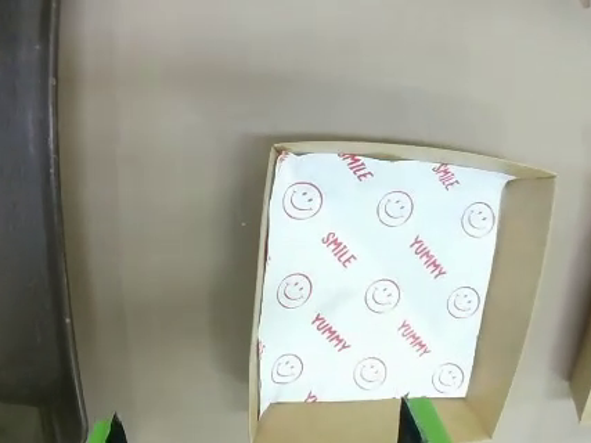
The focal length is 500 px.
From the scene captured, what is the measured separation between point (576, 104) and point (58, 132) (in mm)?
259

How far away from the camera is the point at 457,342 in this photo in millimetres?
256

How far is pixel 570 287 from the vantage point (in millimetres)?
257

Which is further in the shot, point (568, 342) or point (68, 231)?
point (568, 342)

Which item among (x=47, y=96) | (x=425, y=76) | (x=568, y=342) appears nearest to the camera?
(x=47, y=96)

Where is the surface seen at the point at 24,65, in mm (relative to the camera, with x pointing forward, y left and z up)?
(197, 122, 73)

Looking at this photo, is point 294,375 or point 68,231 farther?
point 294,375

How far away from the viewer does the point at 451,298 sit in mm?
250

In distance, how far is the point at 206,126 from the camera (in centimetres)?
21.8

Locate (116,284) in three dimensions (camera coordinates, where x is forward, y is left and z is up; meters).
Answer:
(0.229, 0.086, -0.030)

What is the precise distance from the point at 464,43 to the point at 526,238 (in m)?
0.098

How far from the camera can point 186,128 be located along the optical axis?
21.7 cm

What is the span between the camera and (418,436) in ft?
0.380

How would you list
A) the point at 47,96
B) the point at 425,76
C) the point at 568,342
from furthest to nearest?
1. the point at 568,342
2. the point at 425,76
3. the point at 47,96

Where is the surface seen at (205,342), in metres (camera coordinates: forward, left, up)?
(0.240, 0.044, -0.060)

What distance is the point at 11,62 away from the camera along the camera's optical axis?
7.72 inches

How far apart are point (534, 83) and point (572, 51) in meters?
0.032

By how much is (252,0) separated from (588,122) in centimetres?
18.4

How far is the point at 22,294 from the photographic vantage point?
0.721ft

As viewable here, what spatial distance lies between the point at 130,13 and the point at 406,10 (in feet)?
0.407

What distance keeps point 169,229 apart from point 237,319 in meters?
0.055

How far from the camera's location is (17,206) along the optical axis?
211 millimetres

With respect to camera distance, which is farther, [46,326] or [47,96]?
[46,326]
